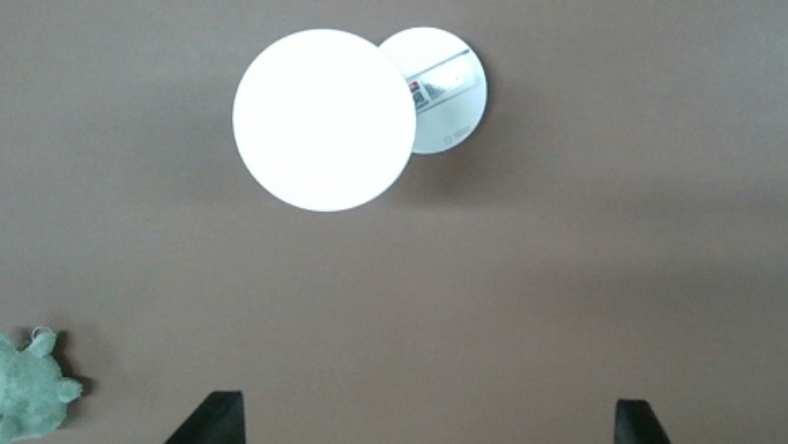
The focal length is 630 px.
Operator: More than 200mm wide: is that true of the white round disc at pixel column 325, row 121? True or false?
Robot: false
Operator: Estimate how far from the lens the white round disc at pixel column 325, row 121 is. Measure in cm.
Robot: 41.1cm
